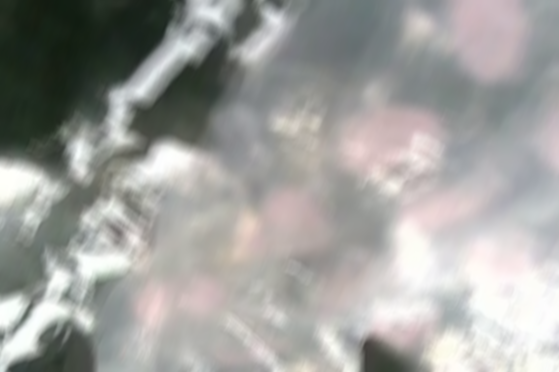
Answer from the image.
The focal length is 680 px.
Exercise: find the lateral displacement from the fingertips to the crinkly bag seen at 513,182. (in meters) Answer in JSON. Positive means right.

{"right_m": 0.091}

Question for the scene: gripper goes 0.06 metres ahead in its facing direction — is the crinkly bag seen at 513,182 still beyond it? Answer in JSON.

{"value": true}

